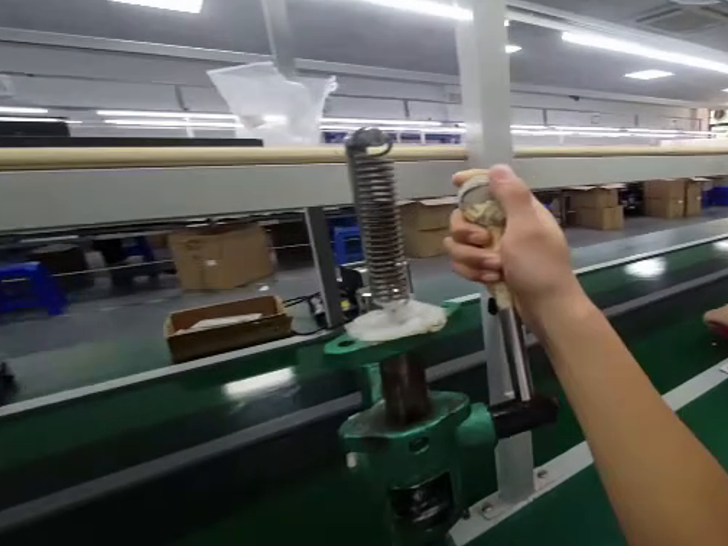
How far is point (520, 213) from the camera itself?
0.267m

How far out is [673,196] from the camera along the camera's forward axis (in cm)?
556.6

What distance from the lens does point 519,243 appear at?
0.265 metres

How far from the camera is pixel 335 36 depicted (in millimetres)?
1212

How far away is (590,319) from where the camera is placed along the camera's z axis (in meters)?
0.258

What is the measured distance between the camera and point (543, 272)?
262 millimetres

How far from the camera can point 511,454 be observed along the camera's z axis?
0.500 metres

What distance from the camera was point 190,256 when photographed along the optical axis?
5.007m
